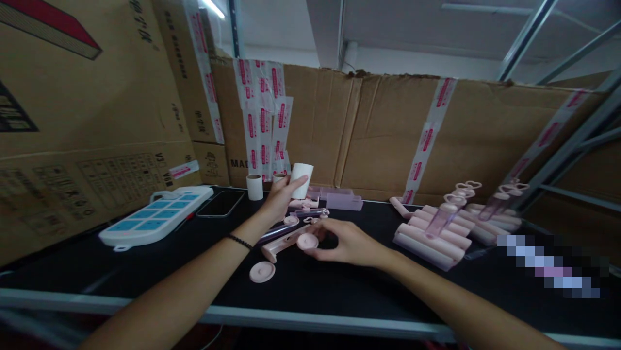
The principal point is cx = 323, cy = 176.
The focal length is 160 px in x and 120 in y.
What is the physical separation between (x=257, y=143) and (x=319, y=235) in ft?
1.31

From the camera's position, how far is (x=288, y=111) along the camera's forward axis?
0.45m

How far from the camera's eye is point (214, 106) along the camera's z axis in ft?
1.44

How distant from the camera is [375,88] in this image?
16.37 inches

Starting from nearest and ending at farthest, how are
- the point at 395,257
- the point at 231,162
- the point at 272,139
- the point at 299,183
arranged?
1. the point at 395,257
2. the point at 299,183
3. the point at 272,139
4. the point at 231,162

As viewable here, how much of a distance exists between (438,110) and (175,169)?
79.6cm

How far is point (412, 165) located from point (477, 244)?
31.7 cm

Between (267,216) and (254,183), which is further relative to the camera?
(254,183)

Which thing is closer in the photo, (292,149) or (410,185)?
(292,149)

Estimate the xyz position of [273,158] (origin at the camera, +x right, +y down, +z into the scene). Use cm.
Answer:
(-16.6, -8.0, 52.0)

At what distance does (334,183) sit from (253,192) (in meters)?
0.27

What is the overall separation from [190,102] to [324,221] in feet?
1.83

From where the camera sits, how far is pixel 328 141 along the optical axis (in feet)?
1.62

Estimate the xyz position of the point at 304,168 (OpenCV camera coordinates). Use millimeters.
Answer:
(-42, -26, 352)

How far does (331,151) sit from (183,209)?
0.44m

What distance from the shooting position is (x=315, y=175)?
1.801ft

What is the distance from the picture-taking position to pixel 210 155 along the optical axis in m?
0.52

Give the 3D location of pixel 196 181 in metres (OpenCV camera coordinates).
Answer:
(-0.458, 0.018, 0.569)

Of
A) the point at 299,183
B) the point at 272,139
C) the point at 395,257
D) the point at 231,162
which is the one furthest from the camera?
the point at 231,162

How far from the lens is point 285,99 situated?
0.43 meters

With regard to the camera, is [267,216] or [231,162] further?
[231,162]

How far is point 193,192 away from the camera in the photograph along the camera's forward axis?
1.536 ft

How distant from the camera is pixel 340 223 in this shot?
27.1 centimetres
